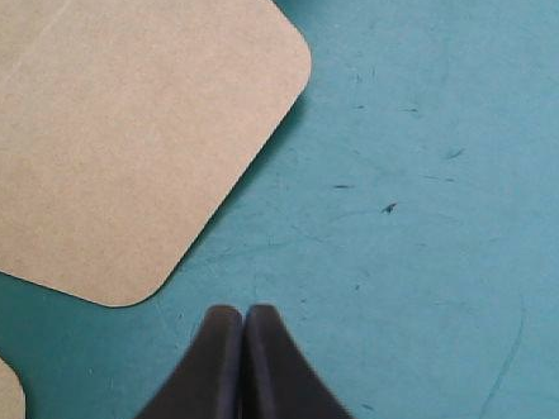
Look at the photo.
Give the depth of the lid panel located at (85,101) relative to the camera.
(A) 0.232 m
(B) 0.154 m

(A) 0.232 m

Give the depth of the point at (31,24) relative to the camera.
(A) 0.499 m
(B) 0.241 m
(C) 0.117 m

(B) 0.241 m

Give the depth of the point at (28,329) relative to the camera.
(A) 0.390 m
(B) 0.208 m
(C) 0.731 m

(B) 0.208 m

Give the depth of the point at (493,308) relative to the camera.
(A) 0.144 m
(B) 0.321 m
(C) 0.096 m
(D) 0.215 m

(D) 0.215 m

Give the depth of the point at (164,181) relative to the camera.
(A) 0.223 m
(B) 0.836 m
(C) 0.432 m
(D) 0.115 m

(A) 0.223 m

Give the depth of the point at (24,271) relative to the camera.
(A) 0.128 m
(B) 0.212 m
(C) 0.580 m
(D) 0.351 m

(B) 0.212 m

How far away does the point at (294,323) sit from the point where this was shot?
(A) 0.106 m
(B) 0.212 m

(B) 0.212 m

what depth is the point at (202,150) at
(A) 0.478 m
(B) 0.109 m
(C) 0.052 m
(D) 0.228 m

(D) 0.228 m

